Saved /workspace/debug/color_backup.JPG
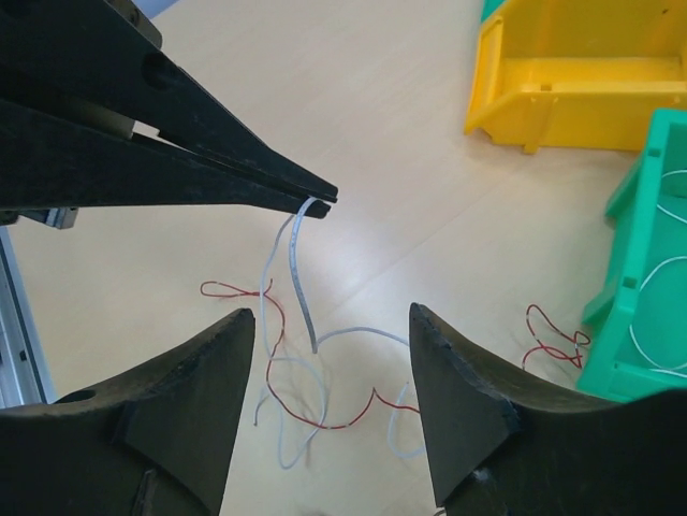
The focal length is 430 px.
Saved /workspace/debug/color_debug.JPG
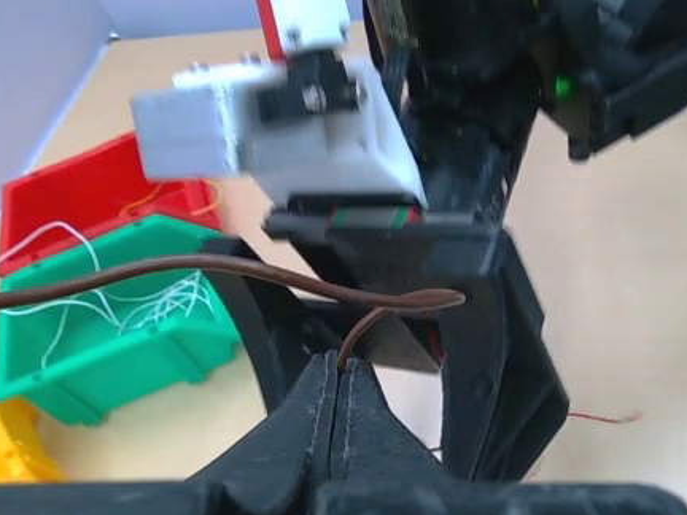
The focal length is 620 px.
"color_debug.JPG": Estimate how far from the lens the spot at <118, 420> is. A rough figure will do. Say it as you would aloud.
Four hundred ninety-six millimetres
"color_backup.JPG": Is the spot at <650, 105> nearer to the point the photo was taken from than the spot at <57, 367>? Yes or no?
Yes
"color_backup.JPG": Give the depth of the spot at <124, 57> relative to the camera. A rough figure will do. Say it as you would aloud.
Ninety-five millimetres
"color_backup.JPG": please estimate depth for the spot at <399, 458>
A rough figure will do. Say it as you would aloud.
Two hundred ninety-six millimetres
